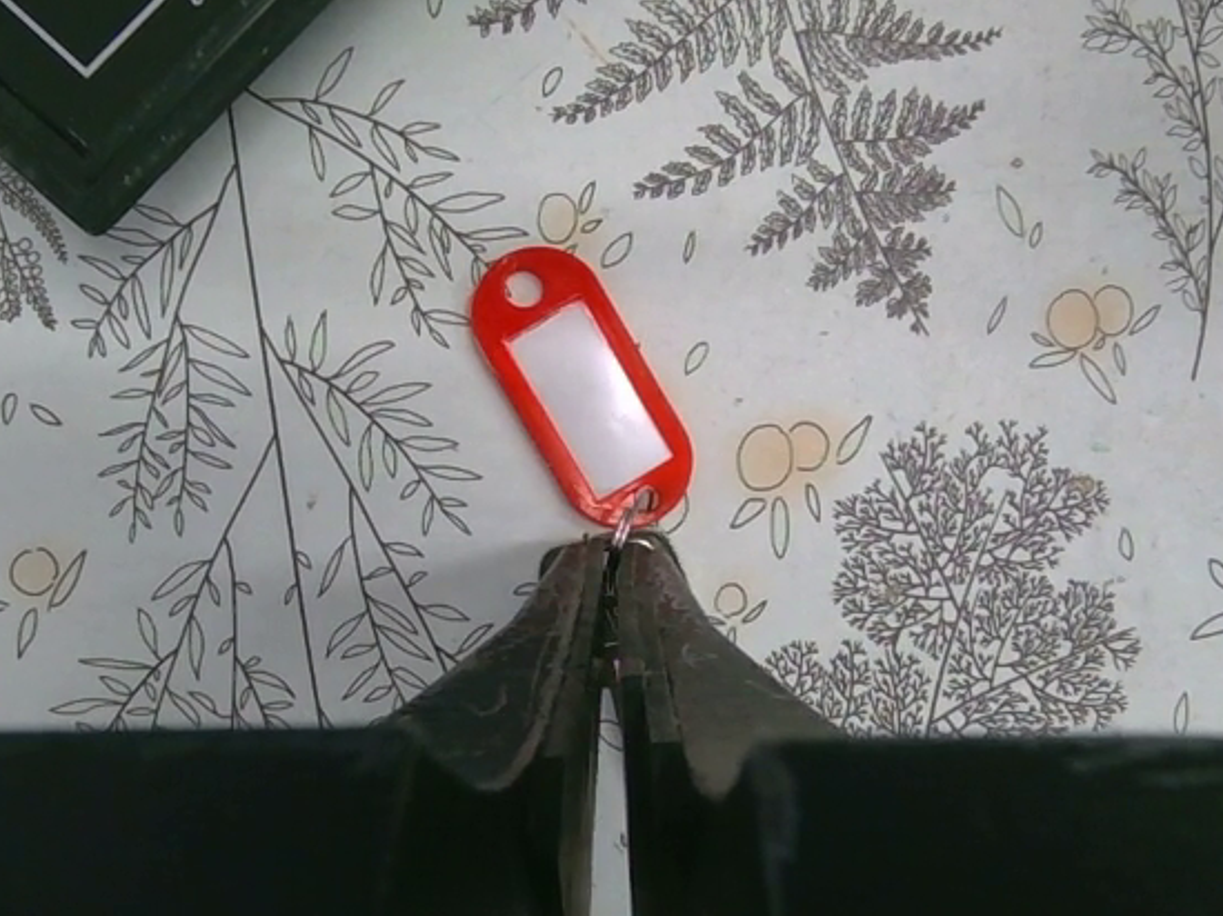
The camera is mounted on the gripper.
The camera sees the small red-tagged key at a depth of 157 mm.
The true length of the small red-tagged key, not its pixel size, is 49 mm.
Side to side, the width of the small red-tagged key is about 22 mm.
